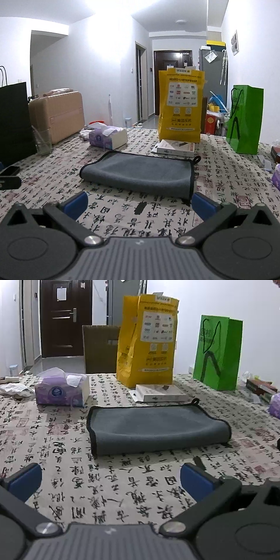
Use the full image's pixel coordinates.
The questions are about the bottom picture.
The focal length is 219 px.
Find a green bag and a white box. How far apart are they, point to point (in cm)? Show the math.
Green bag: at (219, 352), depth ≈ 69.0 cm
White box: at (161, 393), depth ≈ 60.4 cm
Gap in the image plane ≈ 29.2 cm
Depth gap = 69.0 - 60.4 = 8.6 cm
Distance = √(gap in the image plane² + depth gap²) = √(29.2² + 8.6²) = 30.4 cm
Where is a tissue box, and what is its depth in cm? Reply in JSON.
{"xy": [62, 390], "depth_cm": 54.8}
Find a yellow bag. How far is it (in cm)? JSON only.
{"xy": [148, 339], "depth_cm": 63.2}
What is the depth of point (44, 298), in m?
4.146
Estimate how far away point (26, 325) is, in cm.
372.0
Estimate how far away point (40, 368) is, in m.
3.826
